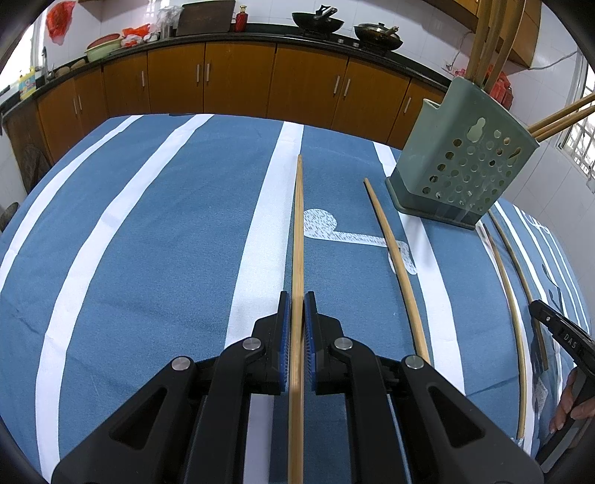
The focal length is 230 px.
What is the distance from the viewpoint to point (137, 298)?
0.366 feet

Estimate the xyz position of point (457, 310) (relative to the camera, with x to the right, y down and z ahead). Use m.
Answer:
(0.130, 0.055, 0.146)

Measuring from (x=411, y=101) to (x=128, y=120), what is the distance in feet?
4.554

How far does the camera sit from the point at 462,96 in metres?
0.111

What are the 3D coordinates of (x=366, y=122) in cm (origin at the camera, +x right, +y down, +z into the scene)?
(41.5, -70.9, 119.3)

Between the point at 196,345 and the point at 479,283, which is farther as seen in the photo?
the point at 479,283

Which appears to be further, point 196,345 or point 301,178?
point 301,178

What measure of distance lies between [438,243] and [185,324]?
0.727 feet

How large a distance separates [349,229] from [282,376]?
0.135 m

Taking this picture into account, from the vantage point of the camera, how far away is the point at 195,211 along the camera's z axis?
0.535 feet

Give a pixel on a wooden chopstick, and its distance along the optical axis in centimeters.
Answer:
(298, 231), 16.1 centimeters

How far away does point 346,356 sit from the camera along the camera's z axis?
7.1 centimetres

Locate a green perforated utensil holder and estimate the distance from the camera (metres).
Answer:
(465, 168), 0.162 metres

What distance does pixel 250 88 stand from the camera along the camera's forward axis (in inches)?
40.64

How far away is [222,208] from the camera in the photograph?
170mm

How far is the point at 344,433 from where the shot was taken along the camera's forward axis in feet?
0.282

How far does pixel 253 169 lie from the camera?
209mm

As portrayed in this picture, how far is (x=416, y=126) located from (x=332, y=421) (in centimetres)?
24.1

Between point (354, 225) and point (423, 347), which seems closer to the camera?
point (423, 347)
